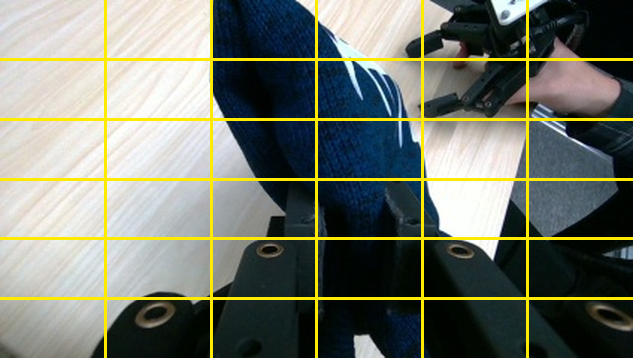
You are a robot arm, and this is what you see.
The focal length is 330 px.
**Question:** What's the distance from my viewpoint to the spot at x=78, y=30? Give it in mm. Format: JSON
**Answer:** {"value_mm": 320}

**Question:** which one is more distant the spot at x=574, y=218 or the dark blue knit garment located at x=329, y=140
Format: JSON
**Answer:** {"value": "spot at x=574, y=218"}

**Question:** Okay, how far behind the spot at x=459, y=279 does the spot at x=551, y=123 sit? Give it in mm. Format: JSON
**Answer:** {"value_mm": 1255}

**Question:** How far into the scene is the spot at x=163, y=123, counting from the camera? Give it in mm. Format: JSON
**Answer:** {"value_mm": 300}

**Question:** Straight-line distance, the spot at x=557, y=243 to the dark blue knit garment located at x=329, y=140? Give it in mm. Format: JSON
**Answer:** {"value_mm": 670}

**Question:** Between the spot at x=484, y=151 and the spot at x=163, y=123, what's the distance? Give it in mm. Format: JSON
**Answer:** {"value_mm": 335}

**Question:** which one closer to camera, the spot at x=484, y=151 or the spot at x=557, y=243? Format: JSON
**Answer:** {"value": "spot at x=484, y=151"}

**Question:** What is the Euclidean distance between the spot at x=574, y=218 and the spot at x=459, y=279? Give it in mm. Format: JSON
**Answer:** {"value_mm": 1454}

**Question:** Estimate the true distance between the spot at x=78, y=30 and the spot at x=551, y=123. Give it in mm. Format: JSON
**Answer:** {"value_mm": 1563}

